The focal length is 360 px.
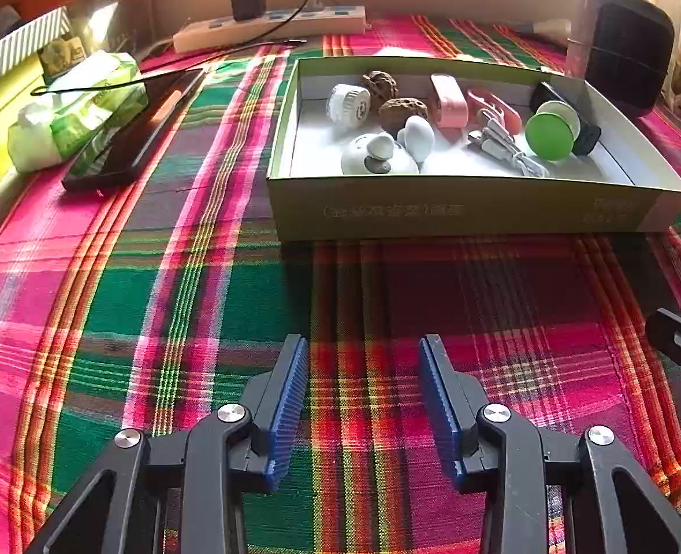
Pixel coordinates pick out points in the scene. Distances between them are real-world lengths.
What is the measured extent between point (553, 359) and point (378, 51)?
32.4 centimetres

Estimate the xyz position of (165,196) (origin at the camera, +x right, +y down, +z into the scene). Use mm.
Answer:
(-103, -45, 186)

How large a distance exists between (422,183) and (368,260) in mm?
41

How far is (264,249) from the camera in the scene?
159 millimetres

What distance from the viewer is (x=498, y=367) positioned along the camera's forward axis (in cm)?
12.2

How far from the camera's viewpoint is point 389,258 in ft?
0.50

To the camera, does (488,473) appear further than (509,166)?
No

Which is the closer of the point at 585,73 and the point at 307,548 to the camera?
the point at 307,548

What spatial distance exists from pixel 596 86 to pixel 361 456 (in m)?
0.36

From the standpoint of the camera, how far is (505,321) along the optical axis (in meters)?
0.13

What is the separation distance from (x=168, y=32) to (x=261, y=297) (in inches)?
23.41

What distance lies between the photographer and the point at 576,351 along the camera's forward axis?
12.2cm

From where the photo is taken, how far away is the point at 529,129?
0.612 ft

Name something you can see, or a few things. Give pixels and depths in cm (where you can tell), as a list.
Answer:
- green tissue pack (73, 115): 20.9 cm
- black phone (131, 134): 22.0 cm
- white round gadget (375, 154): 15.9 cm
- pink case (449, 107): 19.7 cm
- white cable (508, 148)

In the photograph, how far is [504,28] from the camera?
1.387 ft

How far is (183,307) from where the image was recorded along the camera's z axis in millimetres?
143

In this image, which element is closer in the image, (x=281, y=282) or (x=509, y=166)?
(x=281, y=282)

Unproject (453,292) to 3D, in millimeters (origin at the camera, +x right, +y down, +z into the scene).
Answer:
(47, 7, 143)
